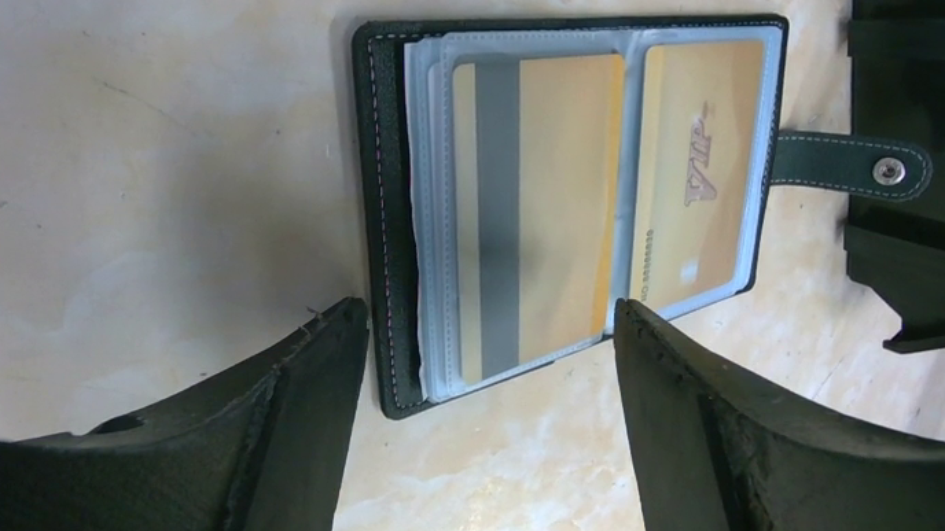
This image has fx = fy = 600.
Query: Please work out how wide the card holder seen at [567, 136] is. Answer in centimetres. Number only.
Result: 10
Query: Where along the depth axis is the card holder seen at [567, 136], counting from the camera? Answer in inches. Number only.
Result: 6
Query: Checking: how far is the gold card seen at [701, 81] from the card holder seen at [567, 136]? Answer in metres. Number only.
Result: 0.05
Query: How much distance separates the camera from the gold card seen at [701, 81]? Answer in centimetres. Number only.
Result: 18
